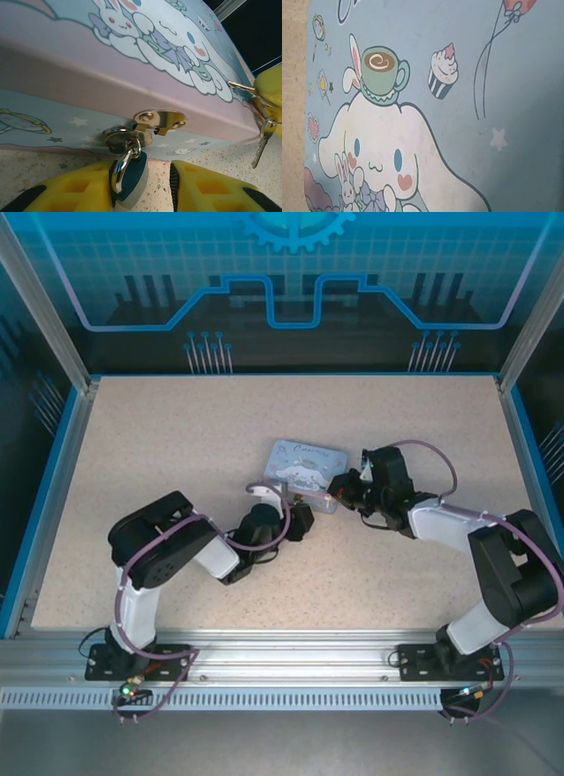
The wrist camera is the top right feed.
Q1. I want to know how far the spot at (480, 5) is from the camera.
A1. 93 mm

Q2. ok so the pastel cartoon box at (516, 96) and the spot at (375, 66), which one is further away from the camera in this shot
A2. The spot at (375, 66)

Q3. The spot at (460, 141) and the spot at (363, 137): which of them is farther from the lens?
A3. The spot at (363, 137)

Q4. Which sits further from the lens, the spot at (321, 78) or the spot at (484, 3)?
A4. The spot at (321, 78)

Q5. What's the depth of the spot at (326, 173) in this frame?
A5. 182 mm

